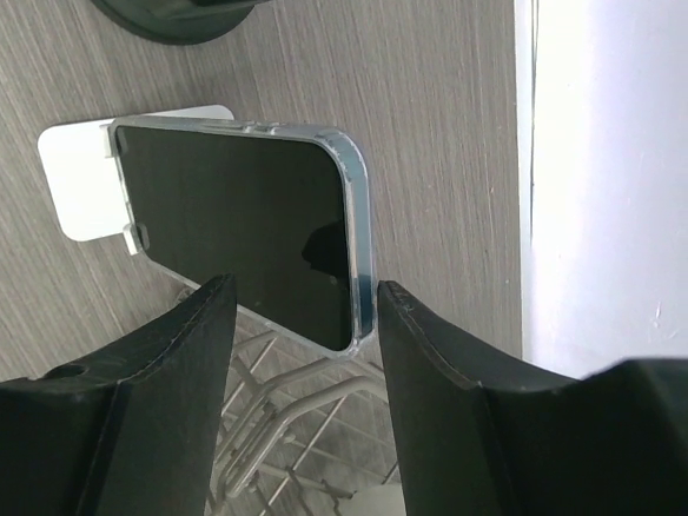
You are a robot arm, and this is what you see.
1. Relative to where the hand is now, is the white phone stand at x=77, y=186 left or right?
Left
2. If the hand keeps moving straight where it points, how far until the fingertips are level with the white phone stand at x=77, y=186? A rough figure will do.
10 centimetres
